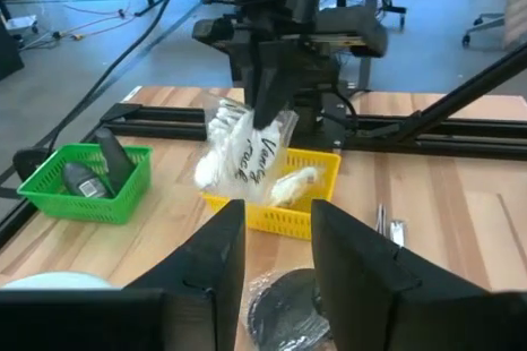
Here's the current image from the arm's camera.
The bottle located at (120, 165) lies roughly 0.416 m from the fingertips.
